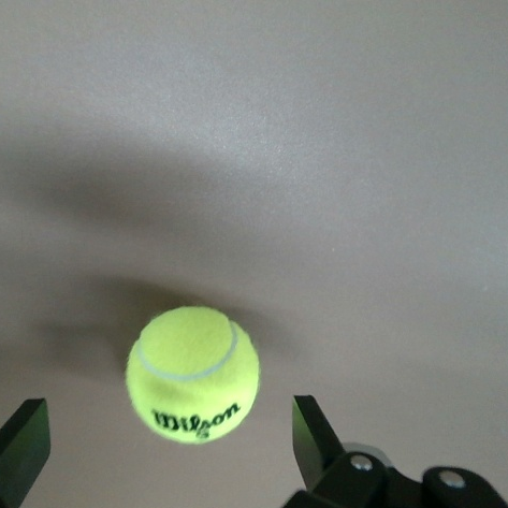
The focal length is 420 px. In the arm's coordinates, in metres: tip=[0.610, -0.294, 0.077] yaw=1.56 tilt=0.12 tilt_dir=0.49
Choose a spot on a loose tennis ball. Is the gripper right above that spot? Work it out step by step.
Loose tennis ball: pixel (193, 374)
Going straight down, the gripper lands at: (171, 379)
Offset right in the image ≈ 0.010 m
Offset up in the image ≈ 0.003 m
Image right, in the arm's axes = (cos(yaw), sin(yaw)) = (cos(1.56), sin(1.56)) = (0.011, 1.000)
Image up, in the arm's axes = (-sin(yaw), cos(yaw)) = (-1.000, 0.011)
Move = offset right * image right + offset up * image up = 0.010 * (0.011, 1.000) + 0.003 * (-1.000, 0.011) = (-0.003, 0.010) m
Target = tip + move = (0.610, -0.294) + (-0.003, 0.010) = (0.607, -0.284) m
Distance to move = sqrt((-0.003)^2 + 0.010^2) = 0.010 m
Lined up (within 0.02 m)? 0.010 < 0.02, so yes
